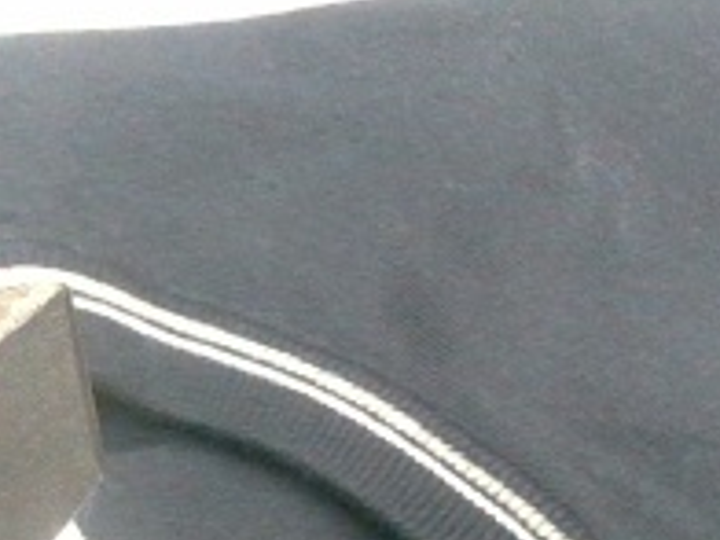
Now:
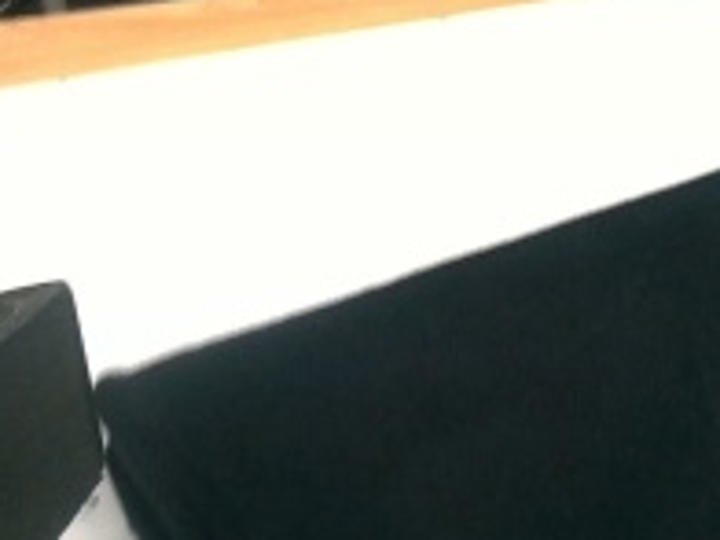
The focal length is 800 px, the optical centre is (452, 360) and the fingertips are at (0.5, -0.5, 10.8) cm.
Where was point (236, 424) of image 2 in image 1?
[14, 108]
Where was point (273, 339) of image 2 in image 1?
[72, 44]
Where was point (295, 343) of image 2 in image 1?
[98, 51]
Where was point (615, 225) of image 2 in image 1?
out of view
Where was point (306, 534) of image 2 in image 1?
[85, 212]
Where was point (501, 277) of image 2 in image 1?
[350, 25]
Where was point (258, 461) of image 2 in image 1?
[38, 143]
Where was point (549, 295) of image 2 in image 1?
[403, 45]
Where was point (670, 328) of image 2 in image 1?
[535, 85]
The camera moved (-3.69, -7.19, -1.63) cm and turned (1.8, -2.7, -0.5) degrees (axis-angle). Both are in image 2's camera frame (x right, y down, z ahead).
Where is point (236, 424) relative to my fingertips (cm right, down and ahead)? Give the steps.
Match in image 1: (14, 108)
Lens distortion: small
With the camera's turn undone = (14, 108) rotated by (-1.8, 2.7, 0.5) degrees = (68, 138)
Shift in y = 138 − 424 = -286 px
Pixels from centre = 138 − 360 = -222 px
Depth = (focal length × move down − pixels from centre × move ahead) / shift = (800 × (-7.19) − (-222) × (-1.63)) / (-286) = (-5752 − 361.86) / (-286) = -6113.86 / (-286) = 21.4 cm
Right of the camera = (x − centre x) × depth / focal length = (236 − 452) × 21.4 / 800 = -5.8 cm
Down from the camera = (y − centre y) × depth / focal length = (424 − 360) × 21.4 / 800 = 1.7 cm
From the fingertips = (right, down, depth) − fingertips = (-5.8, 1.7, 21.4) − (0.5, -0.5, 10.8) = (-6.3, 2.2, 10.6) cm
Between the fingers? no
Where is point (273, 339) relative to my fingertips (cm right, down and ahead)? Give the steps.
Match in image 1: (72, 44)
Lens distortion: small
With the camera's turn undone = (72, 44) rotated by (-1.8, 2.7, 0.5) degrees = (124, 76)
Shift in y = 76 − 339 = -263 px
Pixels from centre = 76 − 360 = -284 px
Depth = (focal length × move down − pixels from centre × move ahead) / shift = (800 × (-7.19) − (-284) × (-1.63)) / (-263) = (-5752 − 462.92) / (-263) = -6214.92 / (-263) = 23.6 cm
Right of the camera = (x − centre x) × depth / focal length = (273 − 452) × 23.6 / 800 = -5.3 cm
Down from the camera = (y − centre y) × depth / focal length = (339 − 360) × 23.6 / 800 = -0.6 cm
From the fingertips = (right, down, depth) − fingertips = (-5.3, -0.6, 23.6) − (0.5, -0.5, 10.8) = (-5.8, -0.1, 12.8) cm
Between the fingers? no
